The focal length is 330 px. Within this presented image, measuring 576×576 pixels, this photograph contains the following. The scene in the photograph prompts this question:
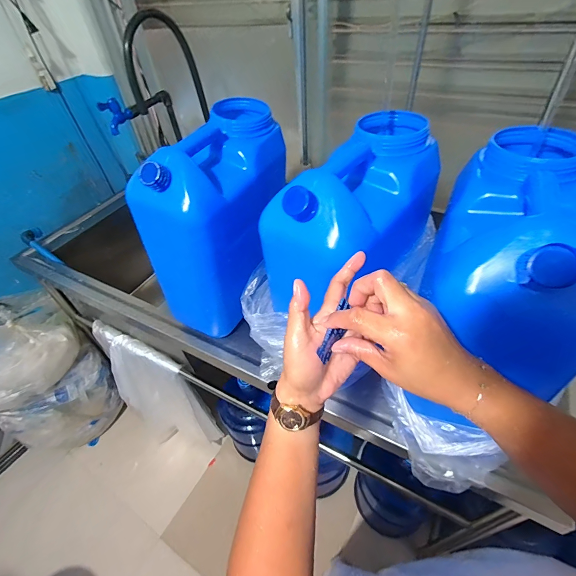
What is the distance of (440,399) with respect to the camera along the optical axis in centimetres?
27.5

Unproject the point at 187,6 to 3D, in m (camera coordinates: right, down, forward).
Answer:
(-0.377, -1.055, 1.218)

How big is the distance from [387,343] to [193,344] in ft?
1.977

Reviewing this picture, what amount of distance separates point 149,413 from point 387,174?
1.341m

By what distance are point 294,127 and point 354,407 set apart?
2.995ft

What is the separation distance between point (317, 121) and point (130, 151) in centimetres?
88.6

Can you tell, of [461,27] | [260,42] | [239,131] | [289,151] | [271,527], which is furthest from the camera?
[289,151]

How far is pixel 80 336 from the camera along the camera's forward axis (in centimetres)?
132.8

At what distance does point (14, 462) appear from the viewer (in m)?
1.420

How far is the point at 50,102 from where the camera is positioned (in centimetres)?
117.4

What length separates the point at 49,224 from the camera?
135.5 centimetres

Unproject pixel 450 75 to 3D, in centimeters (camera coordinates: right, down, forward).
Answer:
(45.9, -59.9, 91.8)

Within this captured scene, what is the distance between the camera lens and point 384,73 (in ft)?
3.156

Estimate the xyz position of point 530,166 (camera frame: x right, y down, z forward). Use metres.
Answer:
(0.299, -0.149, 0.400)

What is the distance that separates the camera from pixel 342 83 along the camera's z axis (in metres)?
1.042

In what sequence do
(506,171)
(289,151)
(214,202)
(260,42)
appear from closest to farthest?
1. (506,171)
2. (214,202)
3. (260,42)
4. (289,151)

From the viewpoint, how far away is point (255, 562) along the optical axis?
0.989ft

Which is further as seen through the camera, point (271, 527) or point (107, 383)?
point (107, 383)

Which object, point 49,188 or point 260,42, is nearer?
point 260,42

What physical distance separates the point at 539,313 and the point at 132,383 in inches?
50.45

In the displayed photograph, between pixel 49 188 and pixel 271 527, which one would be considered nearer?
pixel 271 527

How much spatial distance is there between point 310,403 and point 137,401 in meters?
1.206

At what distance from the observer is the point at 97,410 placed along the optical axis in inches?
54.36
